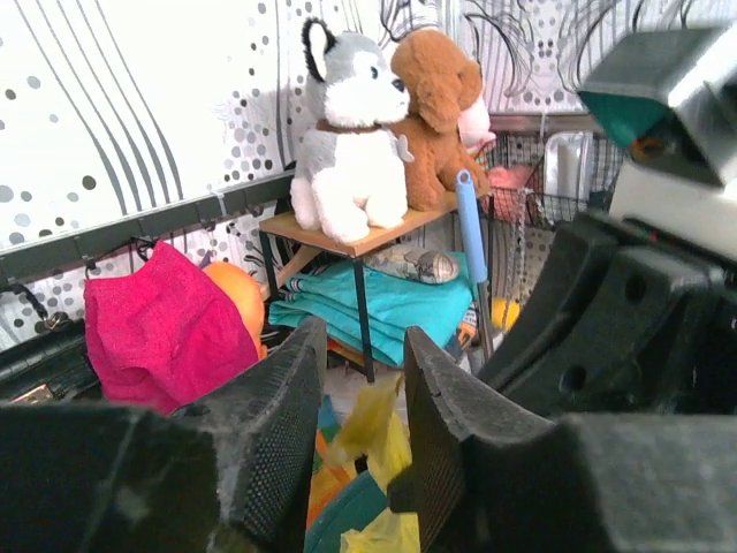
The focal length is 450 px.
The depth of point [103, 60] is 0.50 m.
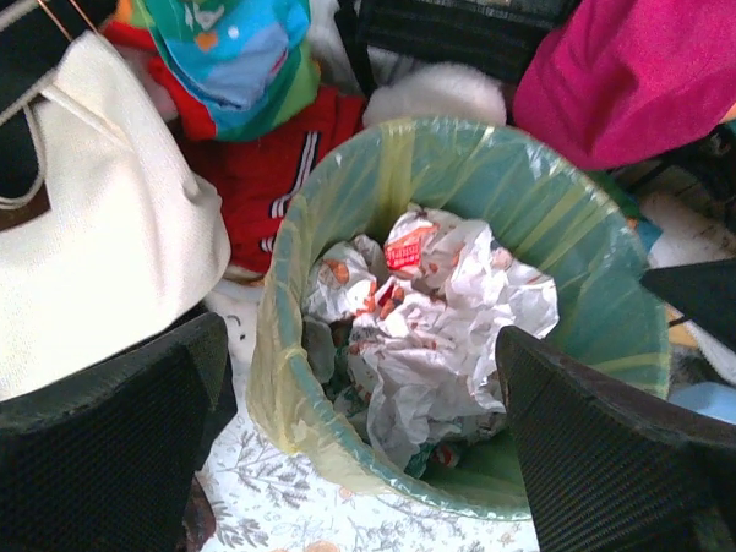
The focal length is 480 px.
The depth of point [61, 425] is 0.07 m.
